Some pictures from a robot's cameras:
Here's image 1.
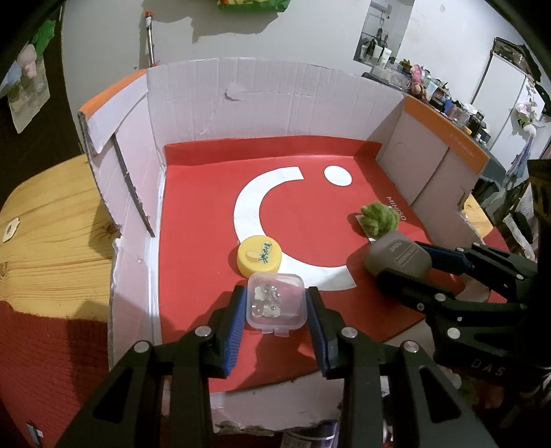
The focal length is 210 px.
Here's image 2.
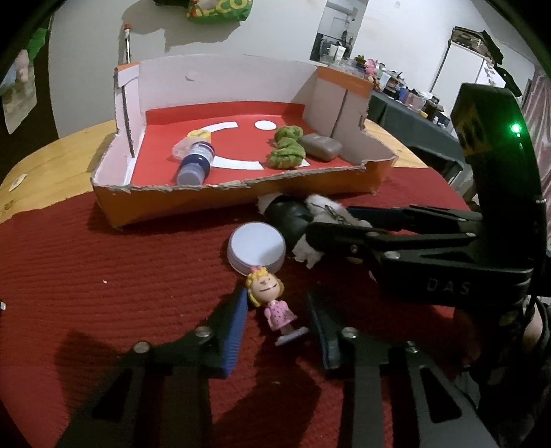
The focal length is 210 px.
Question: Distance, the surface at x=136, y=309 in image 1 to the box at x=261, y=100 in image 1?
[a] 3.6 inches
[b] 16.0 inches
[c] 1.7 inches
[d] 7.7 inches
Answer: d

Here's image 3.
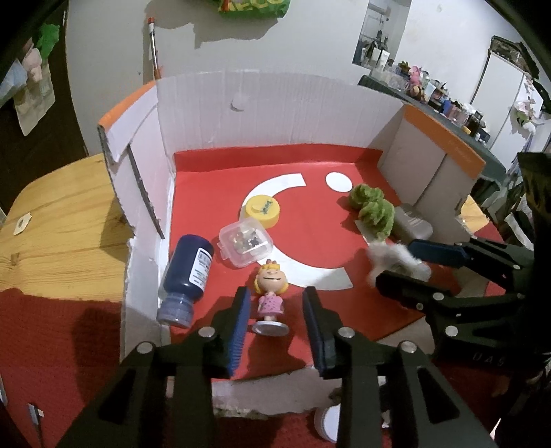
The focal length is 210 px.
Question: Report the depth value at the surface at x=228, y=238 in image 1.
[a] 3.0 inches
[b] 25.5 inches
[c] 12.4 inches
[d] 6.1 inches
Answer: d

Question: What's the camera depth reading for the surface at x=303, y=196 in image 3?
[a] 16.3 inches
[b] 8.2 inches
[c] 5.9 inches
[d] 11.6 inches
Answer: b

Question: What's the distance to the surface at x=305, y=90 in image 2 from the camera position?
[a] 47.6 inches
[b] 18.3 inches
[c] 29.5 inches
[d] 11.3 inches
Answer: d

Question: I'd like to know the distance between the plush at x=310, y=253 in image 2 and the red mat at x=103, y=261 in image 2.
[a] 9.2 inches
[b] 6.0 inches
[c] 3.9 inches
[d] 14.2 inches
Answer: b

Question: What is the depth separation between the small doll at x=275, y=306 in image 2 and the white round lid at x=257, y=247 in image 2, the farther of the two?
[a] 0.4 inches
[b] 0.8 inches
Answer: b

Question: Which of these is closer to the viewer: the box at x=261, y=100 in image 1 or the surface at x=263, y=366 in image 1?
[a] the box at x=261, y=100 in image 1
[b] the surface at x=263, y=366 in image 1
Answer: b

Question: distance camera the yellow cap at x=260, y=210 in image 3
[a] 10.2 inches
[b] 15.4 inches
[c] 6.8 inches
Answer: c

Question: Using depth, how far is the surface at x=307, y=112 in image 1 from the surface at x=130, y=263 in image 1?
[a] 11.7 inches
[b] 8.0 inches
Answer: b

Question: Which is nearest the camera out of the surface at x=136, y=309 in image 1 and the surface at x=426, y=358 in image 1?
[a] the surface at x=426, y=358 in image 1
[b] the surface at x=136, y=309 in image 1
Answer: a

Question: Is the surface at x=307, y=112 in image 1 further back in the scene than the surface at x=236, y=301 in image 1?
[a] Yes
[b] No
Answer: a

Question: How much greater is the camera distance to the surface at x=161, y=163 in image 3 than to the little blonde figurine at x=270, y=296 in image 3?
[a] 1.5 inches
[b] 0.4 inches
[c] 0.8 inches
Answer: a

